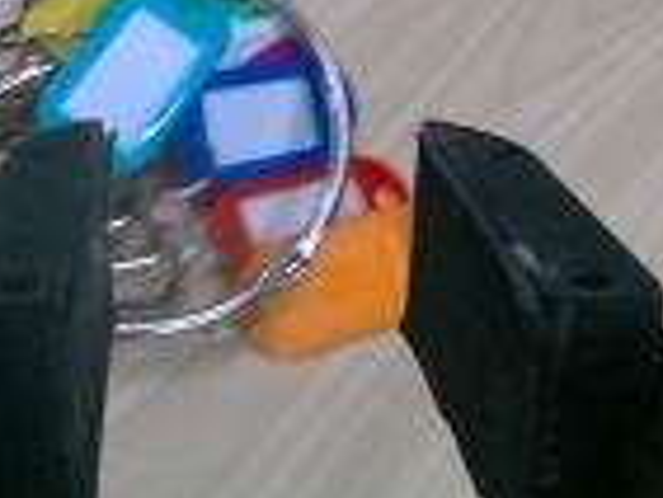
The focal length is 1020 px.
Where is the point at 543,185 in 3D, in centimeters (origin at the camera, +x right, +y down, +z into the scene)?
(1.8, -0.6, 9.4)

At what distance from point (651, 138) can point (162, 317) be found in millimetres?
137

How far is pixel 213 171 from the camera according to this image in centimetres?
19.0

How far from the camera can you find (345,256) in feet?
0.647

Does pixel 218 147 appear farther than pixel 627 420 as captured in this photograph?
Yes

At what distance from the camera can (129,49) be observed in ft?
0.591

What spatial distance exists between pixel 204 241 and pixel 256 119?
0.026 metres

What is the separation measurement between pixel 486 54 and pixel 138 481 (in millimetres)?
133

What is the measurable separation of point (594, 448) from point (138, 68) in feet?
0.398

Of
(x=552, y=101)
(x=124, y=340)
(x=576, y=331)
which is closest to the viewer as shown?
(x=576, y=331)

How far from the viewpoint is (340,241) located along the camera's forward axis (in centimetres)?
19.8

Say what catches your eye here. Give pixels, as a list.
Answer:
- ring (181, 129)

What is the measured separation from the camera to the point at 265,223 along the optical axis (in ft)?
0.637

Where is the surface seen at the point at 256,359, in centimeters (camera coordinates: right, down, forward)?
(-1.4, 2.0, 19.0)

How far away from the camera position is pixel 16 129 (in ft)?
0.588

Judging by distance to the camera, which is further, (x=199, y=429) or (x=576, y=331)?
(x=199, y=429)

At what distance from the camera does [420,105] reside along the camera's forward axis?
0.233m

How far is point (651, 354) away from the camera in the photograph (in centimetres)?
8.0
